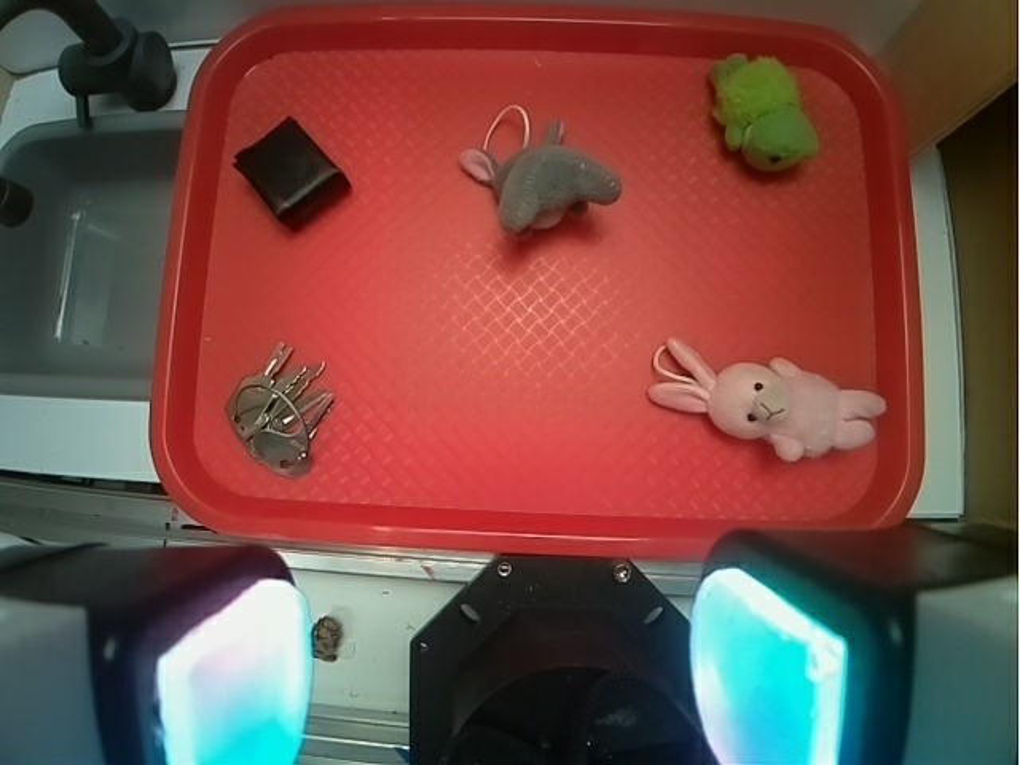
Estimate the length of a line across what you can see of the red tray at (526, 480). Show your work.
True span ≈ 42.3 cm
Edge pixels: (168, 266), (916, 294)
Span in the image = √((916 - 168)² + (294 - 266)²) = 749 px
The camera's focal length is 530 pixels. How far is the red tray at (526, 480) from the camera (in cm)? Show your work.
Depth = focal length × true span / span in the image = 530 × 42.3 / 749 = 29.9 cm
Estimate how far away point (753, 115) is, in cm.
28.0
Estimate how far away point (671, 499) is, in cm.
28.1
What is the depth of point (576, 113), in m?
0.302
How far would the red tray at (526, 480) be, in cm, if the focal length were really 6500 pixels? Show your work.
Depth = focal length × true span / span in the image = 6500 × 42.3 / 749 = 367.1 cm
